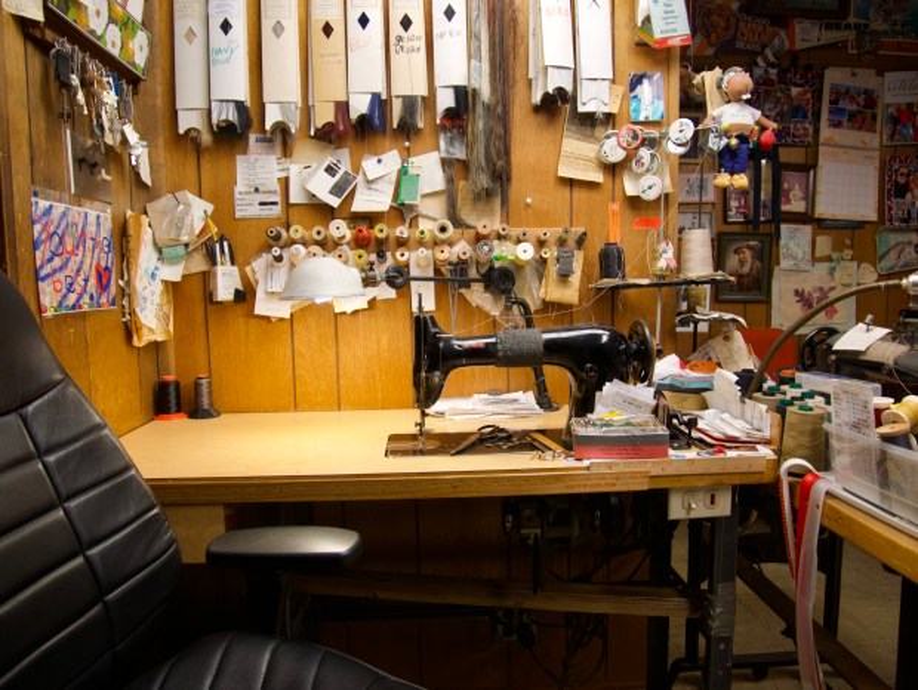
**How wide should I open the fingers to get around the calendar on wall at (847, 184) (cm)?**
About 25.8 cm.

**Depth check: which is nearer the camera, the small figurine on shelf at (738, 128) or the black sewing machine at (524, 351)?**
The black sewing machine.

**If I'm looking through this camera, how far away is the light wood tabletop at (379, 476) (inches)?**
About 53.7 in.

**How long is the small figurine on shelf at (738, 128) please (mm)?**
About 283 mm.

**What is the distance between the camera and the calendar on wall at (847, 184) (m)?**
About 2.809 m.

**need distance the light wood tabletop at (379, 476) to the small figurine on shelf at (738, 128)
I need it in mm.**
About 1155 mm.

